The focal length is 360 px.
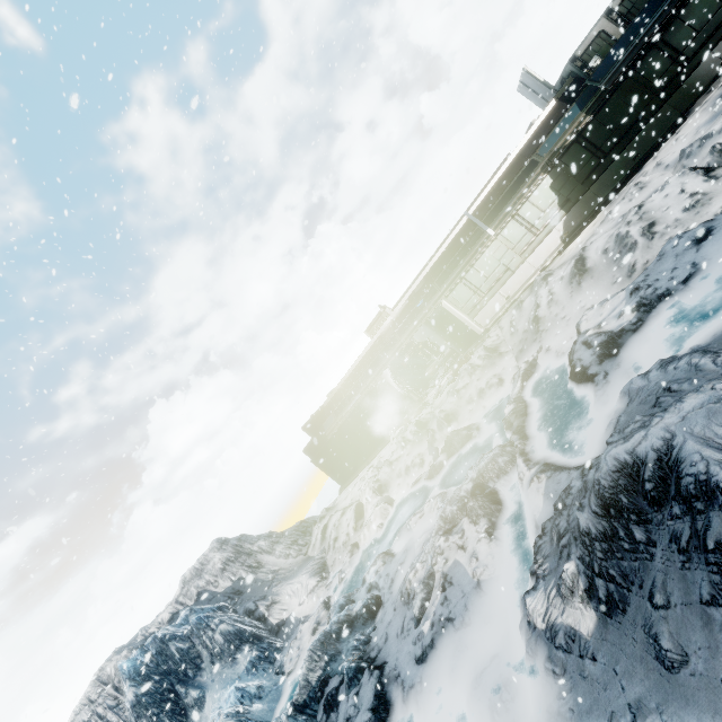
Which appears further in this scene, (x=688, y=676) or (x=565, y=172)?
(x=565, y=172)

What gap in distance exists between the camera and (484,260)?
57.4ft

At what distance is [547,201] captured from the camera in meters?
16.0

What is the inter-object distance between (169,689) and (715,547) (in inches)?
820

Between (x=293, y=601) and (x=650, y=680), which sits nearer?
(x=650, y=680)

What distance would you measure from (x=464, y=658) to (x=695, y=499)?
533cm

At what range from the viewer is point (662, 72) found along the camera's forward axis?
13.6 metres

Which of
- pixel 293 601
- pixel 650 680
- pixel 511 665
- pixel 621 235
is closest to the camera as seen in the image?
pixel 650 680

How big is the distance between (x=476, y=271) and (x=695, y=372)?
12.8 metres

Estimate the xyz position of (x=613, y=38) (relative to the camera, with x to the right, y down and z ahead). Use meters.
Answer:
(10.53, -13.45, 15.07)

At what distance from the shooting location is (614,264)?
38.5ft

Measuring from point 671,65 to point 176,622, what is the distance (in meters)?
33.4

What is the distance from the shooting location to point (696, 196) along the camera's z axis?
32.9 feet

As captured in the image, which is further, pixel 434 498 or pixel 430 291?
pixel 430 291

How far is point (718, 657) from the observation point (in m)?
3.33

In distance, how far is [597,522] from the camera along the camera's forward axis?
4.75 metres

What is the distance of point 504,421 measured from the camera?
11.6m

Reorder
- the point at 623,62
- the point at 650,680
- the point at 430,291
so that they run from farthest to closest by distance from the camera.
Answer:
the point at 430,291 > the point at 623,62 > the point at 650,680

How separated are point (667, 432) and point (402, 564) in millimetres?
9275

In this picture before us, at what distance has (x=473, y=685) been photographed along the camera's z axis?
614cm

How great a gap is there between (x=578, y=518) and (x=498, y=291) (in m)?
14.4

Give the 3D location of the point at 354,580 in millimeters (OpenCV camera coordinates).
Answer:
(-251, 8885, 14617)

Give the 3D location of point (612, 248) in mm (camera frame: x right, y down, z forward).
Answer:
(8387, -3751, 12062)
